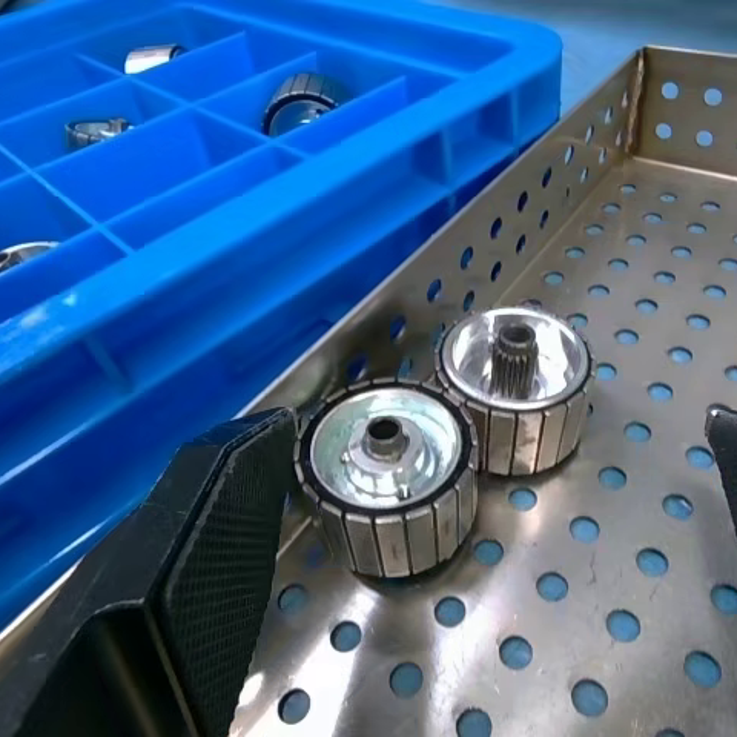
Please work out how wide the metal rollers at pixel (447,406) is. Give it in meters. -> 0.030 m.
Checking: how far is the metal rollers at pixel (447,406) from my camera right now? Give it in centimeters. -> 11.9 cm.
